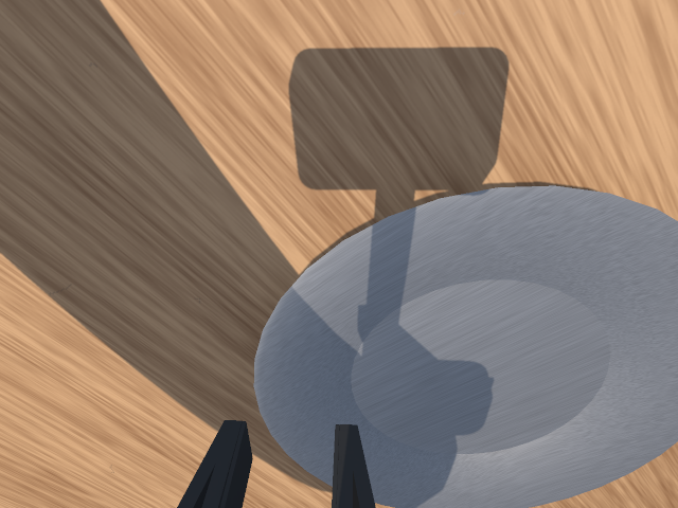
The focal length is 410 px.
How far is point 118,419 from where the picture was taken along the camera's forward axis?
243 millimetres

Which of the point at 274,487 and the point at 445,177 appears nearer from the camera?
the point at 445,177

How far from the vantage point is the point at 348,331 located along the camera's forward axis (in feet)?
0.621

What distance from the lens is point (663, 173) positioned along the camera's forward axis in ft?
0.502

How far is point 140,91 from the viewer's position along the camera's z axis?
0.469 feet

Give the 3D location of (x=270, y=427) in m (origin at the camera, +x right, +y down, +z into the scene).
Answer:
(-0.037, 0.093, 0.218)

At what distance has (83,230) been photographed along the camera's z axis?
0.174 meters

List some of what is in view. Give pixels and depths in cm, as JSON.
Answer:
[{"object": "plate", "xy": [483, 348], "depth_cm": 19.8}]

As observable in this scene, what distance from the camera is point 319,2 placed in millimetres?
127

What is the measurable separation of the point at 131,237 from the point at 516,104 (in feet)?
0.526

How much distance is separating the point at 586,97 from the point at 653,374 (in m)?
0.140

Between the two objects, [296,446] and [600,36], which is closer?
[600,36]

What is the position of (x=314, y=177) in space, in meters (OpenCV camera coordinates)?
(-0.010, -0.030, 0.158)

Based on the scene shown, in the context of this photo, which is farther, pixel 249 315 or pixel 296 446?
pixel 296 446

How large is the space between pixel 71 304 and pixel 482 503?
261mm

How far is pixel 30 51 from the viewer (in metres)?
0.137

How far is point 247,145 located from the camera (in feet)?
0.499

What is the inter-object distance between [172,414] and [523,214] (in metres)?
0.217
